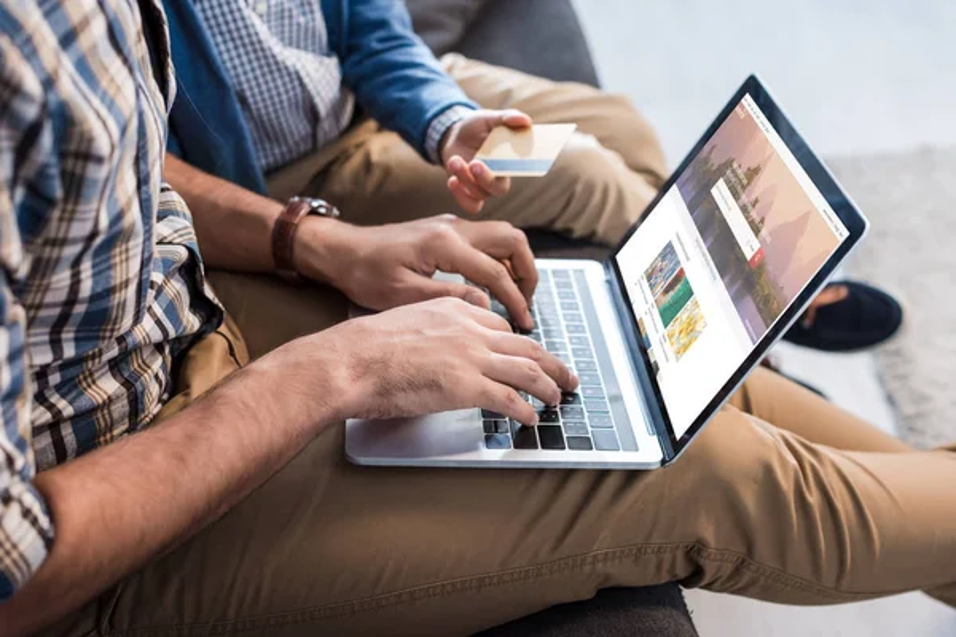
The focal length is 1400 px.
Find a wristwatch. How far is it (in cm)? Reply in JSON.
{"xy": [292, 226], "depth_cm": 115.8}
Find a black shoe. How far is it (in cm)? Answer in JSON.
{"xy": [851, 322], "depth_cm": 163.9}
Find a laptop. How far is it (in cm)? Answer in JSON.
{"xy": [662, 311], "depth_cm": 108.1}
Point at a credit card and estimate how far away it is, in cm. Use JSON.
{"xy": [525, 148], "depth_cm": 115.0}
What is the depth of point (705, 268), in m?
1.059
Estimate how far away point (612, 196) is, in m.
1.313
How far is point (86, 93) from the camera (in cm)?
83.1
